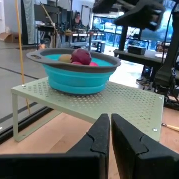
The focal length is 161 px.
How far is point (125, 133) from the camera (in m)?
0.075
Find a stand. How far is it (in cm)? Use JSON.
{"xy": [98, 101], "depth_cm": 34.7}
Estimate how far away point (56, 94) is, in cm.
35.5
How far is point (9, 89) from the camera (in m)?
2.625
